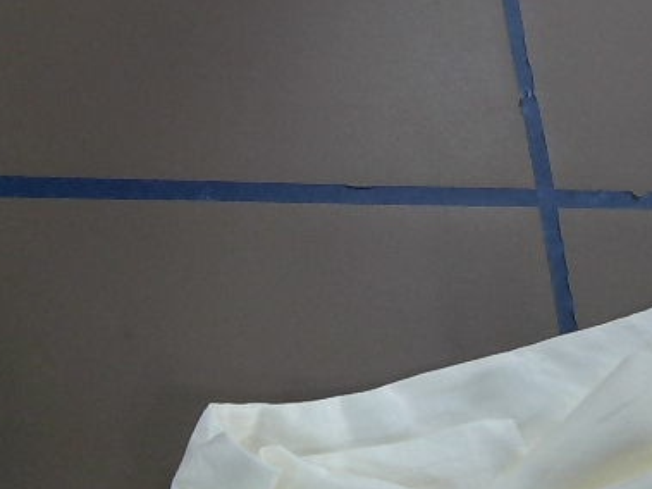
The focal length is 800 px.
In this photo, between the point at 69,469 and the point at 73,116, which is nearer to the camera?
the point at 69,469

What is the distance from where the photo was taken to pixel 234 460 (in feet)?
0.990

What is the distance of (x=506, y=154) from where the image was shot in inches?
15.78

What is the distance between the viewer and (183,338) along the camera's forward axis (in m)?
0.341

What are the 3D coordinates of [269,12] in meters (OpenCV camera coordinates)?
(-0.028, -0.117, 0.411)

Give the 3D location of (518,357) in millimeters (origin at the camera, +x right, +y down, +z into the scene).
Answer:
(87, 51, 356)

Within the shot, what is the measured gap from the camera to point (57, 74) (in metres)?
0.380

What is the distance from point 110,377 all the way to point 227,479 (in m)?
0.067

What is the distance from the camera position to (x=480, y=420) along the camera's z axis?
1.093 feet

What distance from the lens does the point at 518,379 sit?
0.350 meters

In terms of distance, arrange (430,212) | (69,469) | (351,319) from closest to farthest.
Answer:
(69,469) → (351,319) → (430,212)

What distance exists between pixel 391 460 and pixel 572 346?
0.103 m

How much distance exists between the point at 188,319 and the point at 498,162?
0.170m

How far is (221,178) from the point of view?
0.372m

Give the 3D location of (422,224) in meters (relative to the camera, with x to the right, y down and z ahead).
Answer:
(0.046, -0.009, 0.378)

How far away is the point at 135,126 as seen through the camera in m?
0.376

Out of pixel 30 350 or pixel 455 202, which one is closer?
pixel 30 350

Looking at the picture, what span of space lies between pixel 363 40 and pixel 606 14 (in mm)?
146

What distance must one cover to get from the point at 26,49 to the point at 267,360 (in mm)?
184

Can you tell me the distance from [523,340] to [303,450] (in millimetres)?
115

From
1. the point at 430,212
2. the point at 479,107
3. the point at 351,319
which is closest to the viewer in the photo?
the point at 351,319

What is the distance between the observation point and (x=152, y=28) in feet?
1.303
